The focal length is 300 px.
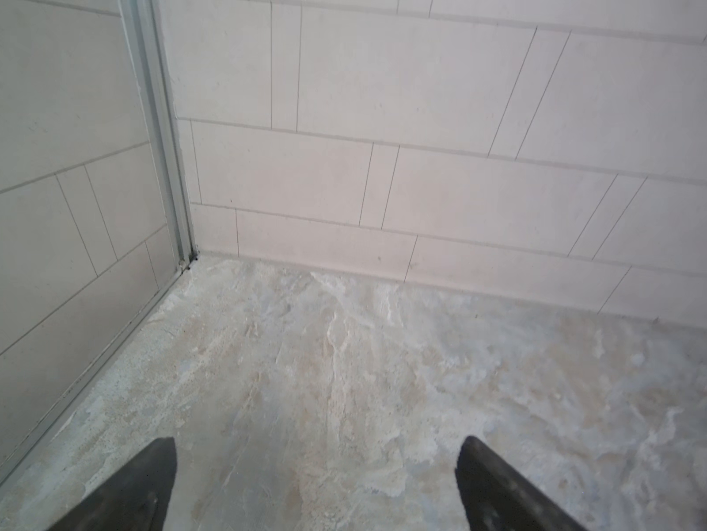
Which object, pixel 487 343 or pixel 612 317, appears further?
pixel 612 317

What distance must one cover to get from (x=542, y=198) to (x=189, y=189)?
1.806ft

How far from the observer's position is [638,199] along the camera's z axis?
1.557 feet

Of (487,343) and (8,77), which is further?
(487,343)

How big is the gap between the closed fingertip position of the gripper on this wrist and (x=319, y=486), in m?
0.187

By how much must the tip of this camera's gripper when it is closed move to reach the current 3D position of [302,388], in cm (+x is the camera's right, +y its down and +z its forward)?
(-4.4, 6.9, 21.4)

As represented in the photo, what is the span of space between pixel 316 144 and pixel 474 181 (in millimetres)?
242

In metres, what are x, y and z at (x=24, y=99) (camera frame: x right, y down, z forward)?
(-0.270, -0.128, 0.216)

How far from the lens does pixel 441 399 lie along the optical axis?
1.071ft

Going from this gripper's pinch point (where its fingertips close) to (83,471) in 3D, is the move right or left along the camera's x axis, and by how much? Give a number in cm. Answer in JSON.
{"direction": "left", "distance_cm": 21.0}

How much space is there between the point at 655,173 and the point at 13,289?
74.4 cm

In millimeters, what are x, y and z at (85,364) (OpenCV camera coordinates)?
(-307, 105, 298)

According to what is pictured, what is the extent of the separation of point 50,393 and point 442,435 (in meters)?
0.397

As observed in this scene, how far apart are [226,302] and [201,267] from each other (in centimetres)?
10.3

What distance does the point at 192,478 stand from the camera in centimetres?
22.2

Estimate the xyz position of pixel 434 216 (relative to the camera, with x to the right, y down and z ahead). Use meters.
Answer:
(0.124, -0.072, 0.498)

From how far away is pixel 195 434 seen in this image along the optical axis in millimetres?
249

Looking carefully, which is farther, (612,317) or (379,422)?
(612,317)

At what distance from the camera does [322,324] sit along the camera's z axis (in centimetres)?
39.1

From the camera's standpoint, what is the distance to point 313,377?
321 mm

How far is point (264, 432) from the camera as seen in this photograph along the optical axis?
0.263 meters

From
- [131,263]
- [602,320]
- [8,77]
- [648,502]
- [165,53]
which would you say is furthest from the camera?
[602,320]

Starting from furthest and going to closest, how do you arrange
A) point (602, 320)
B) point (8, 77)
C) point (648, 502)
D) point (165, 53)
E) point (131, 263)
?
point (602, 320)
point (165, 53)
point (131, 263)
point (648, 502)
point (8, 77)

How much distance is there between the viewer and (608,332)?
1.537ft

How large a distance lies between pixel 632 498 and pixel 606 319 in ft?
0.907

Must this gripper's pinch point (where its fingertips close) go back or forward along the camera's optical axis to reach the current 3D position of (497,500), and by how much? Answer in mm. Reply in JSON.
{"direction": "back", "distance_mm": 20}

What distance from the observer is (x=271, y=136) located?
1.441 ft
